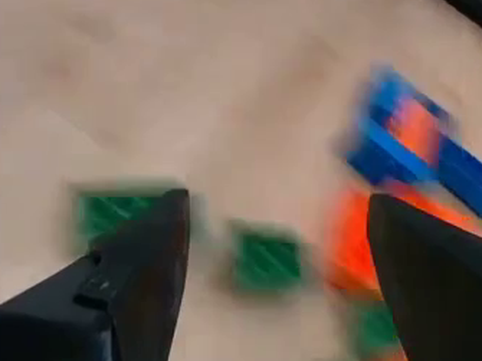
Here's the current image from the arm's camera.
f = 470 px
(1) Turning the image 90 degrees counterclockwise, in which half would the blue block at (472, 183) land, bottom or top?
Solution: top
(2) If rows were numbered upward starting from the bottom edge, which of the blue block at (472, 183) or the green block at (268, 258) would be in a lower-numbered row?
Solution: the green block
(3) Which is nearer the right edge of the frame, the green block at (268, 258) or the orange block at (351, 276)?
Solution: the orange block
(4) With y pointing up, when moving the mouse from the orange block at (351, 276) to the blue block at (472, 183), is the vertical offset positive or negative?
Solution: positive
(5) Which side of the orange block at (351, 276) would you tap to send it away from the middle of the picture, right or left?
Solution: left
(6) From the camera's view, which of the two is not the rightmost: the green block at (268, 258) or the blue block at (472, 183)?
Solution: the green block
